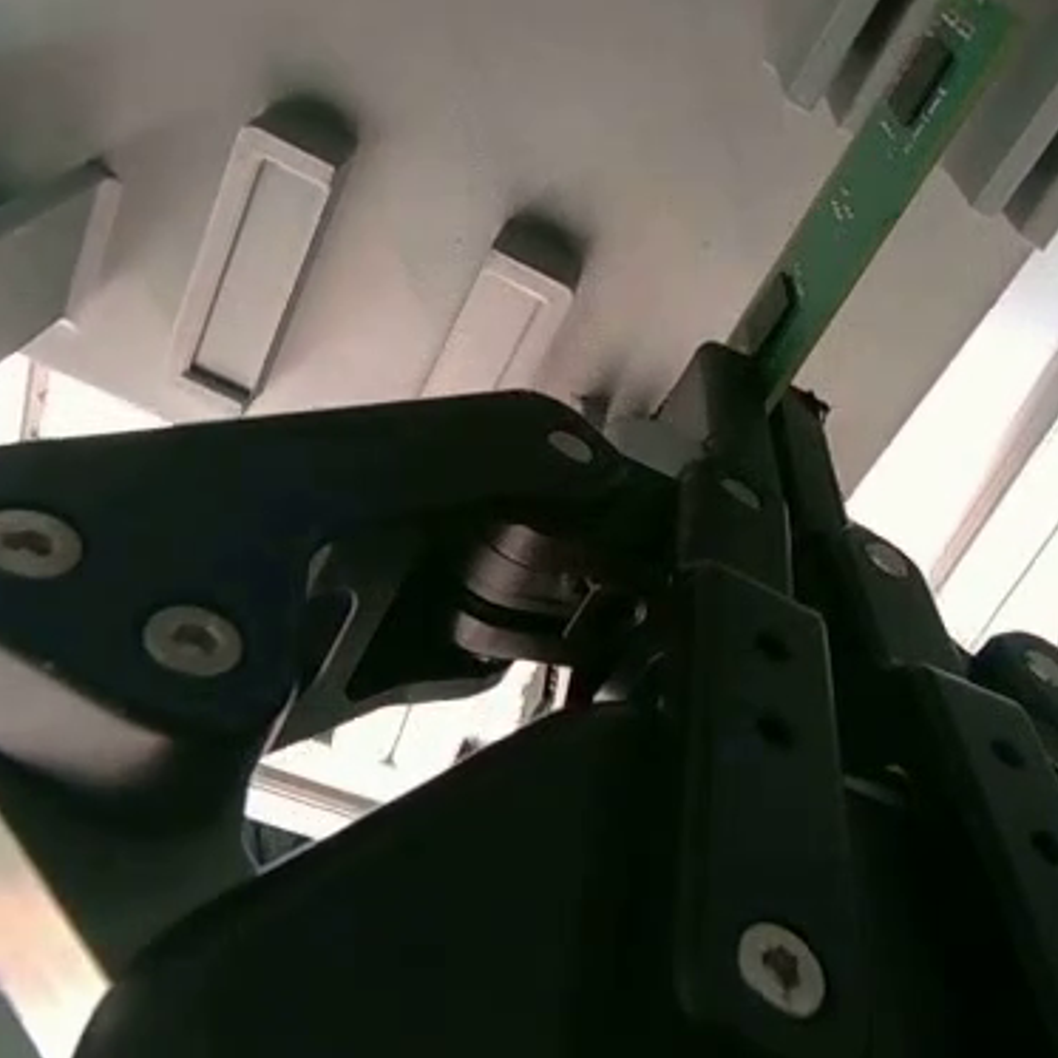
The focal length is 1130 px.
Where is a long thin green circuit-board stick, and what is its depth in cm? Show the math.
Location: (903, 143)
Opposite edges: (757, 365), (992, 0)
Size in pixels = sqrt((992 - 757)^2 + (365 - 0)^2) = 434 px
Actual size ≈ 5.7 cm
Distance from the camera = focal length * actual size / size in pixels = 1130 * 5.7 / 434 = 14.8 cm
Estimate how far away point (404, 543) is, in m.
0.10
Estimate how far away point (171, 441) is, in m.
0.09
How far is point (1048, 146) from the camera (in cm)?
18.4
